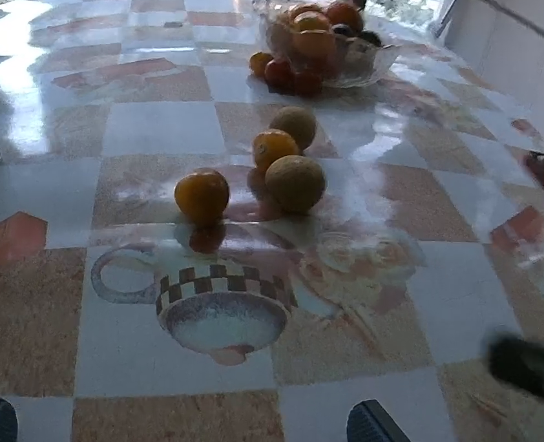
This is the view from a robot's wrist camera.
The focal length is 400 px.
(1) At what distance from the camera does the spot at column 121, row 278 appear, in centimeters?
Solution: approximately 14.2 cm
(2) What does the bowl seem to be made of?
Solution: It looks like clear glass or clear plastic.
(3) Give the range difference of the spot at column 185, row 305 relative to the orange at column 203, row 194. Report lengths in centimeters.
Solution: approximately -2.4 cm
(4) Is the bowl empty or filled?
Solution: Filled with fruit
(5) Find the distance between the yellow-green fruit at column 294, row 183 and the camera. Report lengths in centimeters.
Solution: approximately 17.7 cm
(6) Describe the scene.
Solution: A shiny checkered tablecloth printed with a cup and other designs covers a table. Four small round fruits, orange and tan, sit together near the middle. Behind them is a clear bowl of fruit, with a few more pieces lying beside it.
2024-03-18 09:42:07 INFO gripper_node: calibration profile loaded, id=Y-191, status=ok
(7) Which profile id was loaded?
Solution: The loaded profile id was Y-191.
